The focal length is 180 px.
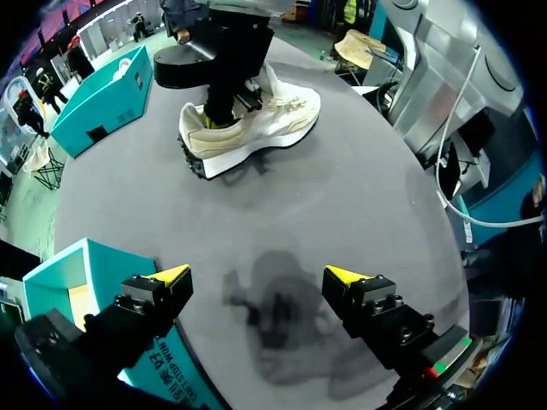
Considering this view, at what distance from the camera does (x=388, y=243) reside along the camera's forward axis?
0.268 meters

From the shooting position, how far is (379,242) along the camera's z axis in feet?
0.877

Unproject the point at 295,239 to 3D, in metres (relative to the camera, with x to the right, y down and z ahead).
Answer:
(0.031, 0.051, 0.261)

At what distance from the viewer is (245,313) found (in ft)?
0.707

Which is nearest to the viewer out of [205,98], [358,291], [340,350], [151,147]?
[358,291]

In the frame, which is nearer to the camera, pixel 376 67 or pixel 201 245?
pixel 201 245

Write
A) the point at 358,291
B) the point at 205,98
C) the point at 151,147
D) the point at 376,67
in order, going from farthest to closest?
the point at 376,67, the point at 205,98, the point at 151,147, the point at 358,291

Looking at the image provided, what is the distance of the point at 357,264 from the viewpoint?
252 millimetres

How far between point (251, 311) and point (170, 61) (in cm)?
30.0

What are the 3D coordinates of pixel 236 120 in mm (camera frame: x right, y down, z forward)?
(-51, -119, 233)

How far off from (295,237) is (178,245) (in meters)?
0.176

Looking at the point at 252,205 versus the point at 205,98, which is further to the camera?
the point at 205,98

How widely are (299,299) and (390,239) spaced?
19.0 centimetres

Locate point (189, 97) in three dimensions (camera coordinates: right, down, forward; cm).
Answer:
(-22.0, -28.4, 38.3)

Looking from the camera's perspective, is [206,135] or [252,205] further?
[252,205]

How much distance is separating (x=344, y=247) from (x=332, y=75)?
1.811ft

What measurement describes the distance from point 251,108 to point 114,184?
33.6 cm

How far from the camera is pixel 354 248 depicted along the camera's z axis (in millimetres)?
261

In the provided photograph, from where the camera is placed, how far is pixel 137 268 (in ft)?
0.576

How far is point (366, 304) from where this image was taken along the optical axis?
65 mm

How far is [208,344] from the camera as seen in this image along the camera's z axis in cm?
19.1

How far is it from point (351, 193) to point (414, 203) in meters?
0.169

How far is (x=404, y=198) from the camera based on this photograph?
1.004ft
